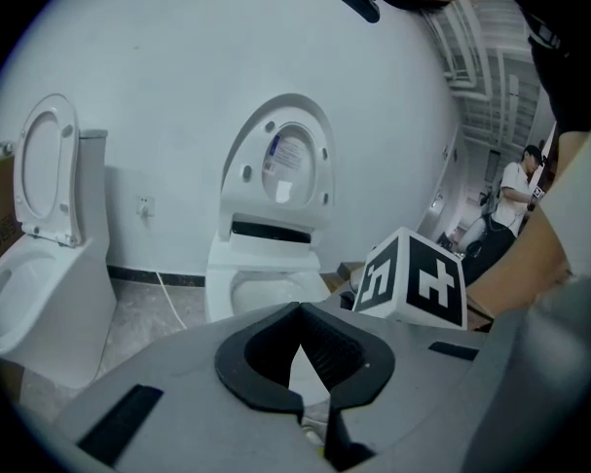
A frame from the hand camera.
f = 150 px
1. At what distance from the camera does pixel (x=364, y=122) appear?
Roughly 63.9 centimeters from the viewpoint.
2. Find a toilet. Give the pixel, then the depth in cm.
(x=259, y=290), 55.6 centimeters
3. Which one is more in the foreground, pixel (x=260, y=277) or pixel (x=357, y=252)?
Pixel (x=260, y=277) sits closer.
